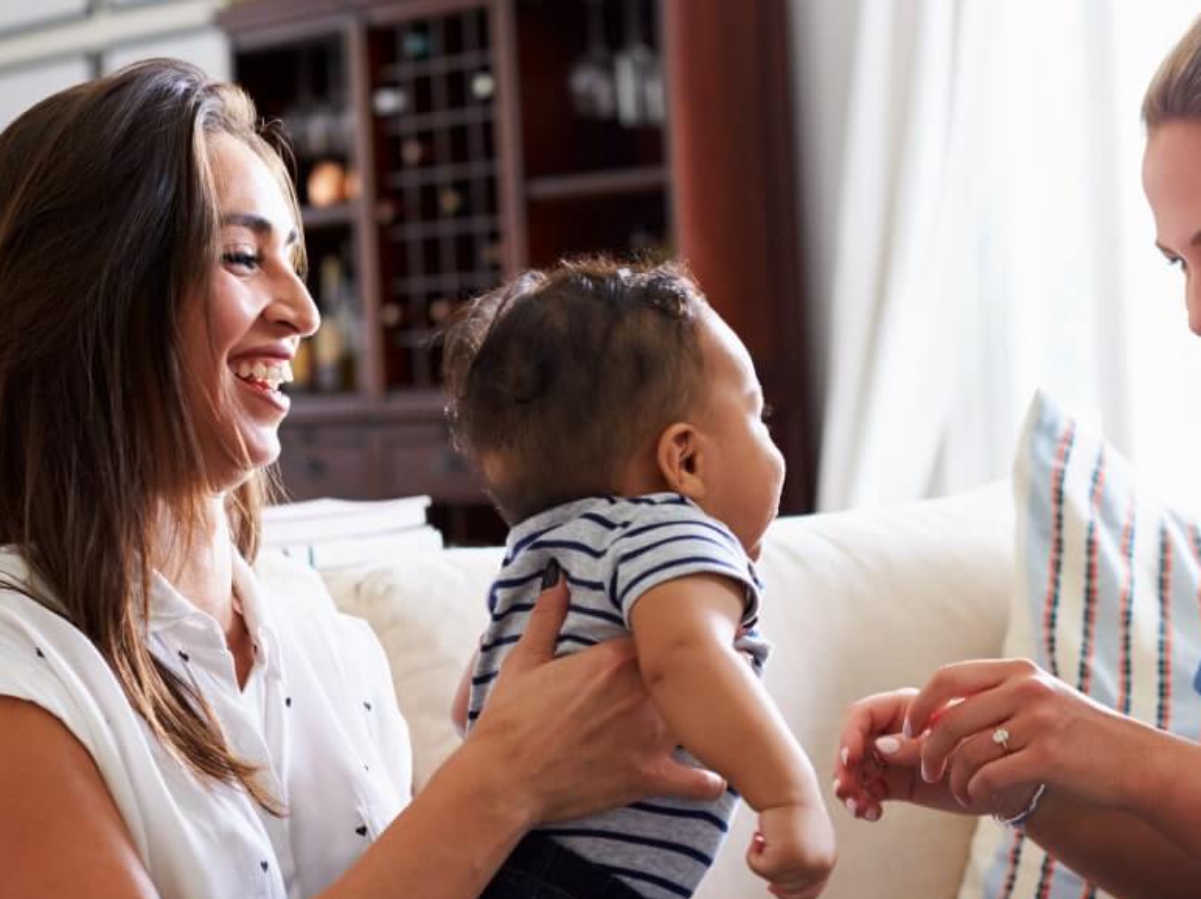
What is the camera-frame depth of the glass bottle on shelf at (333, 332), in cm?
444.1
